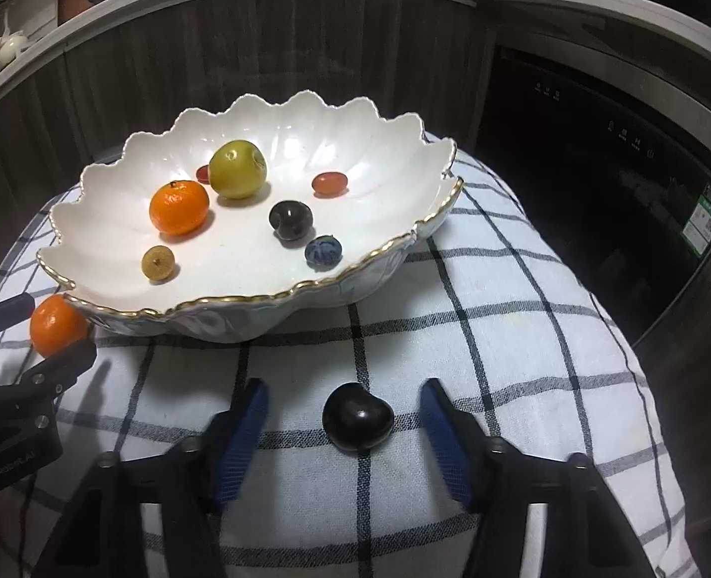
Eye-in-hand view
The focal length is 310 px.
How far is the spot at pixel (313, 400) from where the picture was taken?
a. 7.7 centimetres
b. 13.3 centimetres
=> b.
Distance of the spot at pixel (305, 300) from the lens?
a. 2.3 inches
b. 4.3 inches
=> b.
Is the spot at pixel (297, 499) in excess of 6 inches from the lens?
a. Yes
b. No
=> b.
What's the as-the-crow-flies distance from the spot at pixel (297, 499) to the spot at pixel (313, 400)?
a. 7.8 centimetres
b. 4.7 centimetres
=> b.
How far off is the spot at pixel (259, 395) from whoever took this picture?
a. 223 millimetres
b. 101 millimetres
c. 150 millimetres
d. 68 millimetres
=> b.
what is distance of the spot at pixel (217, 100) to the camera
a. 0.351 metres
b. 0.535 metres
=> b.
